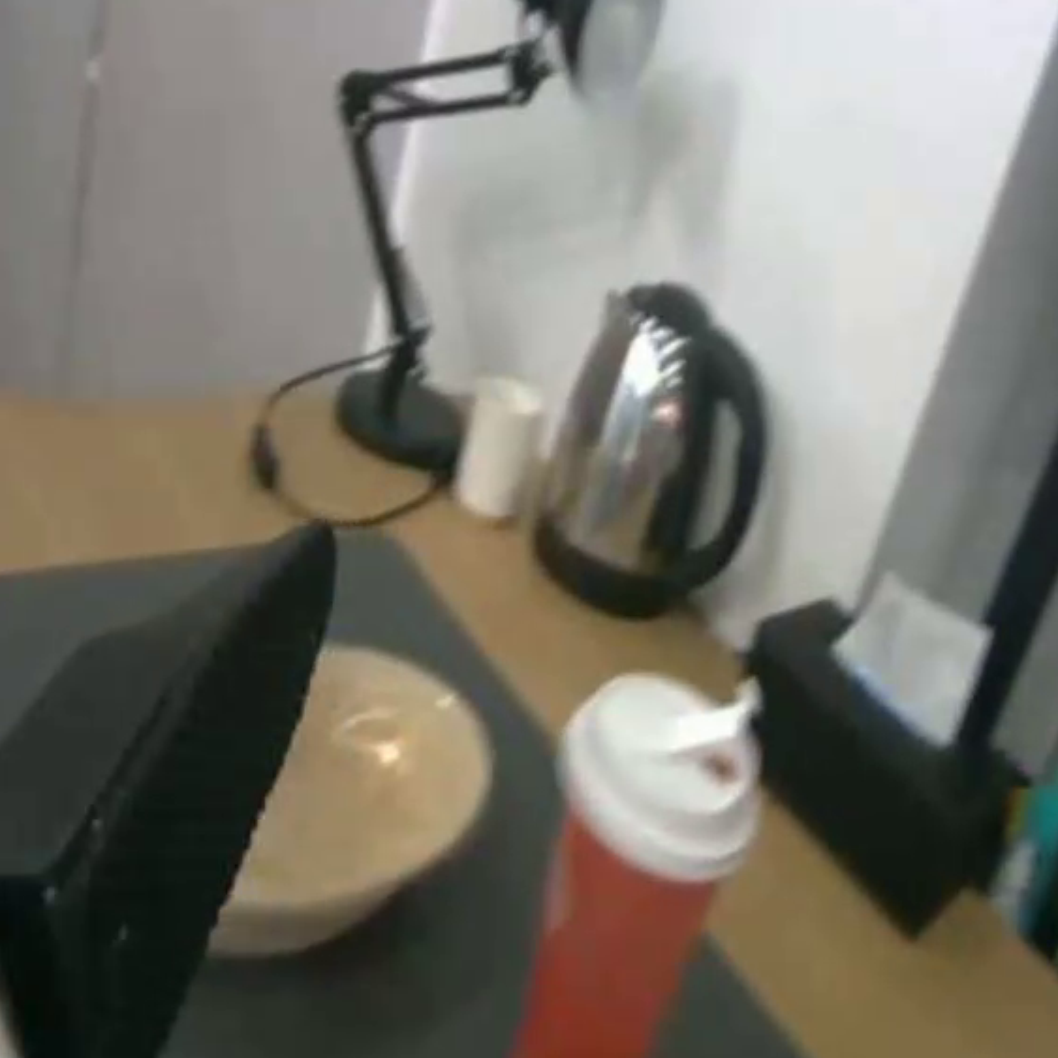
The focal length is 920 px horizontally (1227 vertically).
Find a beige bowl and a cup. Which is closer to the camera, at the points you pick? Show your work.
Beige bowl: pixel (378, 788), depth ≈ 56.6 cm
Cup: pixel (497, 455), depth ≈ 94.2 cm
Compare the depths: 56.6 < 94.2
Closer to the camera: beige bowl
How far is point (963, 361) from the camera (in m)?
0.82
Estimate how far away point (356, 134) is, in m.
1.01
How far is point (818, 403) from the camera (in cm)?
88.5
